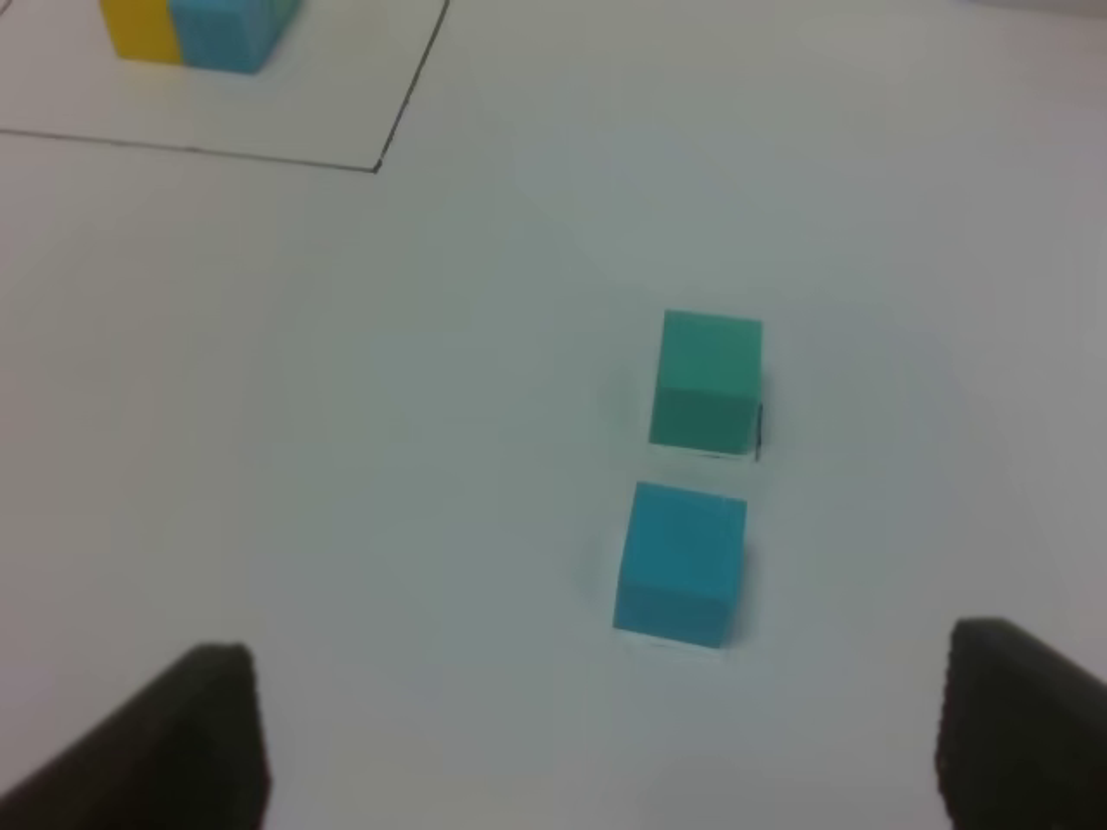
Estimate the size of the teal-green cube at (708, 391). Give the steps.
Real size ≈ 5.4 cm
Endpoints: (701, 449), (718, 317)
Size in the image = √((718 - 701)² + (449 - 317)²) = 133 px
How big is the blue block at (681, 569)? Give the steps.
Real size ≈ 5.3 cm
Endpoints: (669, 639), (696, 493)
Size in the image = √((696 - 669)² + (639 - 493)²) = 148 px
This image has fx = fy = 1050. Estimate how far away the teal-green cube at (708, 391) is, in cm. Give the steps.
Distance = focal length × real size / size in the image = 1050 × 5.4 / 133 = 42.6 cm
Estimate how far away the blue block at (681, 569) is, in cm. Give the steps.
Distance = focal length × real size / size in the image = 1050 × 5.3 / 148 = 37.6 cm
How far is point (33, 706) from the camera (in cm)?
35.7
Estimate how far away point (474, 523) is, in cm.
40.7
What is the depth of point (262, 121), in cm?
55.8
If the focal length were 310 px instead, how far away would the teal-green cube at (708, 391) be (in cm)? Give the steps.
Distance = focal length × real size / size in the image = 310 × 5.4 / 133 = 12.6 cm
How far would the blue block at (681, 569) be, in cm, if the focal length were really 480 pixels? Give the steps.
Distance = focal length × real size / size in the image = 480 × 5.3 / 148 = 17.2 cm
